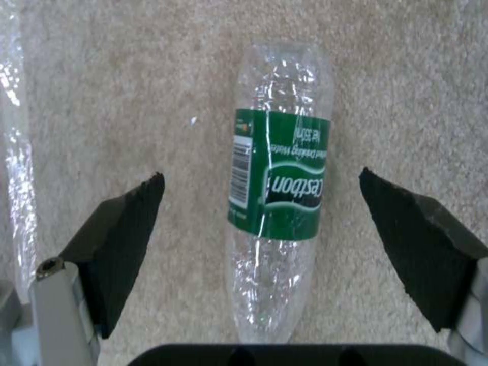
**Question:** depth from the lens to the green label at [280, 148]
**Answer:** I'd say 13.4 centimeters.

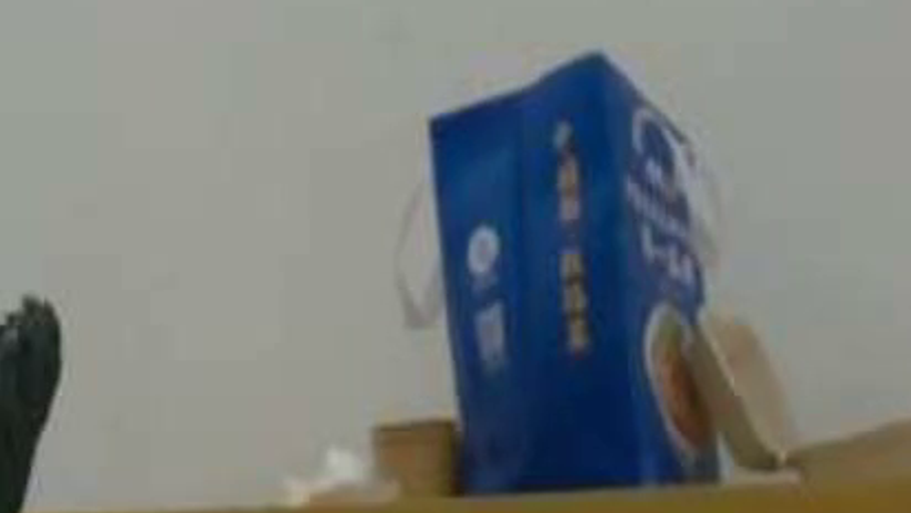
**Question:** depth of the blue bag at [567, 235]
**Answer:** I'd say 98.3 centimeters.

